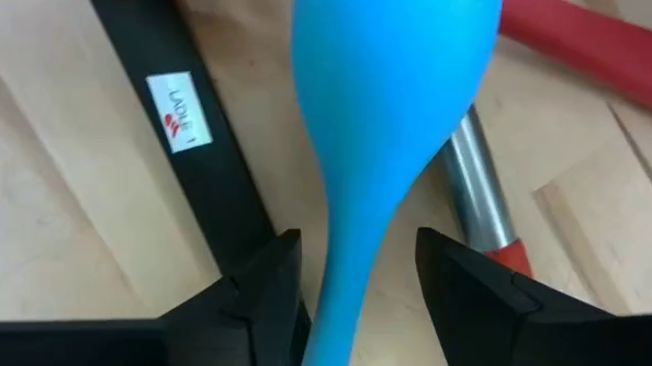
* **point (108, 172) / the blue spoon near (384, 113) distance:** 0.092 meters
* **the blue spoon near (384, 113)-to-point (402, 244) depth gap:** 0.046 meters
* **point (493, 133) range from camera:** 0.125 meters
